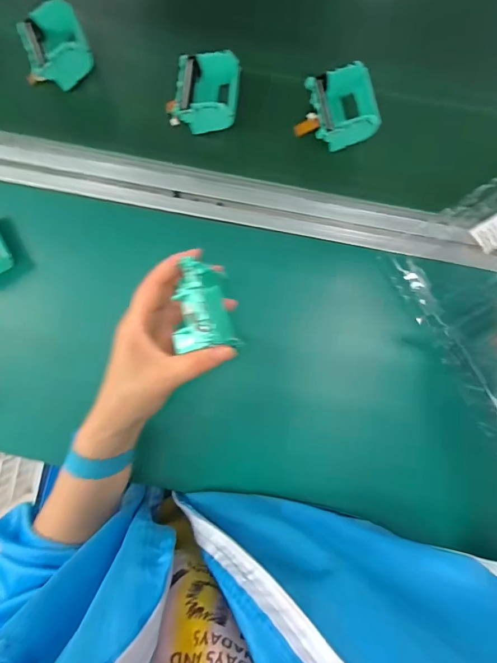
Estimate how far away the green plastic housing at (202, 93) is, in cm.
38.4
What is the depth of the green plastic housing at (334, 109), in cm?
38.3
